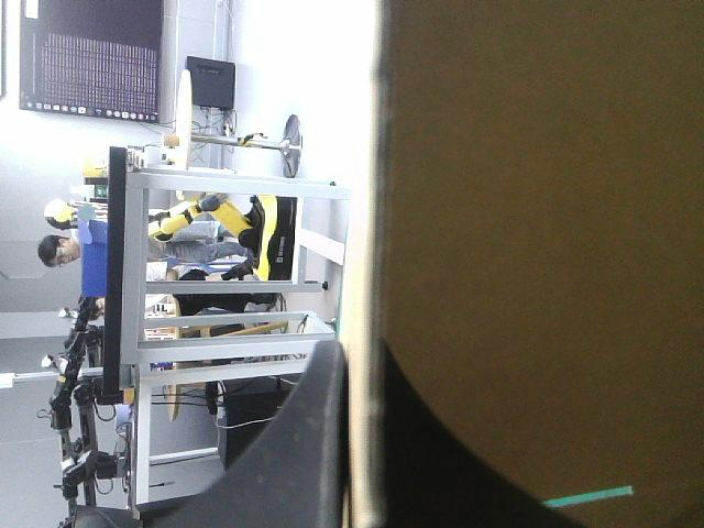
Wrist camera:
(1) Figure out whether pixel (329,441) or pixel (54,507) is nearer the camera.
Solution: pixel (329,441)
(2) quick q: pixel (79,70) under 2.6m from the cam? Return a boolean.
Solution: false
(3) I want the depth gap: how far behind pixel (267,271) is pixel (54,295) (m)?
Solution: about 1.53m
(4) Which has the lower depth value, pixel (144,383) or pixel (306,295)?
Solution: pixel (144,383)
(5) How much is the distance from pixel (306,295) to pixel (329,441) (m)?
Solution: about 3.59m
